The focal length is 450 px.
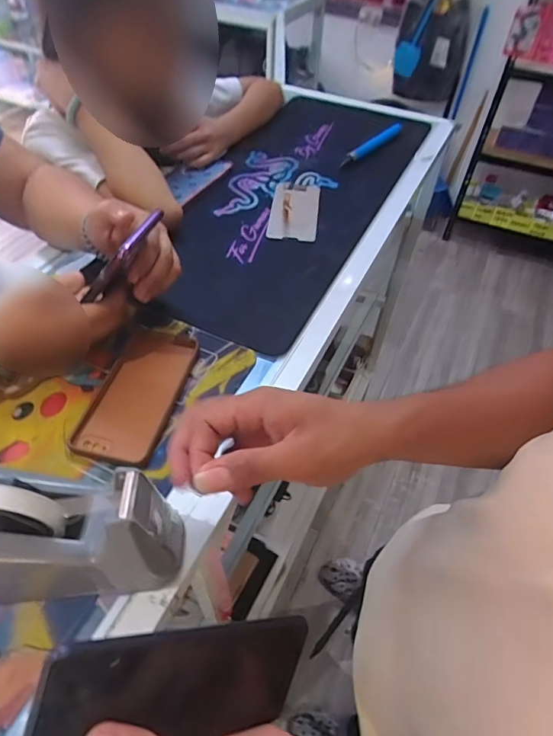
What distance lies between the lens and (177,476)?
303 mm

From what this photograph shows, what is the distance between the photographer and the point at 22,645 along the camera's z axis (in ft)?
1.027

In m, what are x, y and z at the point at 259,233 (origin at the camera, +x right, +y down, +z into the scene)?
(-0.024, -0.190, 0.640)

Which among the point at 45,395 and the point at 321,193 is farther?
the point at 321,193

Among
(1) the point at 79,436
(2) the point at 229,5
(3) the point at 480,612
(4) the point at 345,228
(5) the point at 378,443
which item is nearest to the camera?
(3) the point at 480,612

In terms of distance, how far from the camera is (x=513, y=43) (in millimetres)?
1802

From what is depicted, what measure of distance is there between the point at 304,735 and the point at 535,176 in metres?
2.351

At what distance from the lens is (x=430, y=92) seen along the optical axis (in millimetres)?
2230

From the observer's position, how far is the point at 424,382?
1.966m

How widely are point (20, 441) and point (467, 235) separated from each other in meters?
2.401

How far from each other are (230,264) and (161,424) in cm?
26.4

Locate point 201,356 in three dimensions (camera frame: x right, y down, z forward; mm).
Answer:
(-81, -12, 487)

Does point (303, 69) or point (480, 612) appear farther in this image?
point (303, 69)

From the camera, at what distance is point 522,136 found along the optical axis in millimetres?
2054

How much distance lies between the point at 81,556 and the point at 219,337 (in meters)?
0.273

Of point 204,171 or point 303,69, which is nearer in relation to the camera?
point 204,171

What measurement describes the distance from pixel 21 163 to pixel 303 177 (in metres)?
0.411

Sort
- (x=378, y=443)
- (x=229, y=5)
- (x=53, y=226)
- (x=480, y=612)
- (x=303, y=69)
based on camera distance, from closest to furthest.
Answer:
(x=480, y=612) → (x=378, y=443) → (x=53, y=226) → (x=229, y=5) → (x=303, y=69)

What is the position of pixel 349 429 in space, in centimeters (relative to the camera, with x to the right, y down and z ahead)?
(4.8, 4.0, 29.6)

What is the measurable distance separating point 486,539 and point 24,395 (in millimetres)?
420

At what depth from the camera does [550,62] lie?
1.866m

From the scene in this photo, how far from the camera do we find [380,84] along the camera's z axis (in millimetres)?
2278

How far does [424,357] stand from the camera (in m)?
1.929
